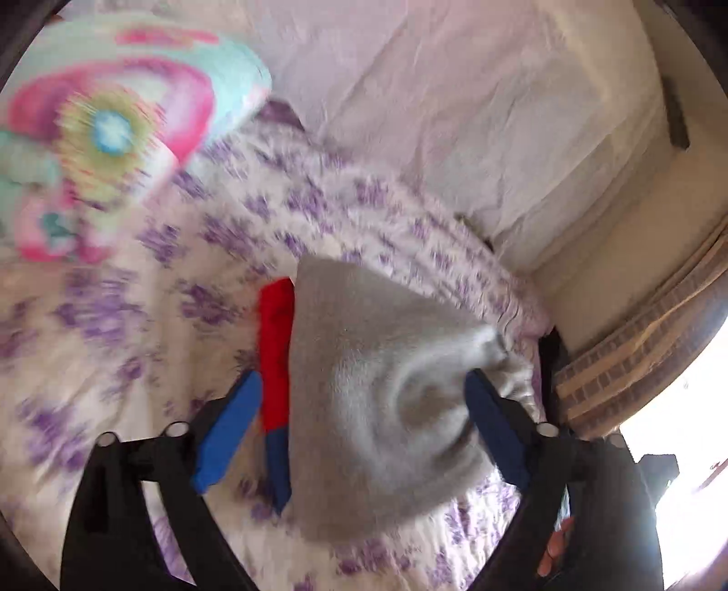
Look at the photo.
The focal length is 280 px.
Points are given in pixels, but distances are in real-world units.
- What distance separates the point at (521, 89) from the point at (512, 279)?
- About 19.1 inches.
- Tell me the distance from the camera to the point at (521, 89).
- About 14.9 inches.
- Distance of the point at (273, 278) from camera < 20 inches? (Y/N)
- Y.
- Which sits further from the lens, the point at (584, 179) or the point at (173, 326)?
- The point at (584, 179).
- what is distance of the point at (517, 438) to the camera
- About 2.6 inches.
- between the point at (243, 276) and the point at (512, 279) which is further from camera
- The point at (512, 279).
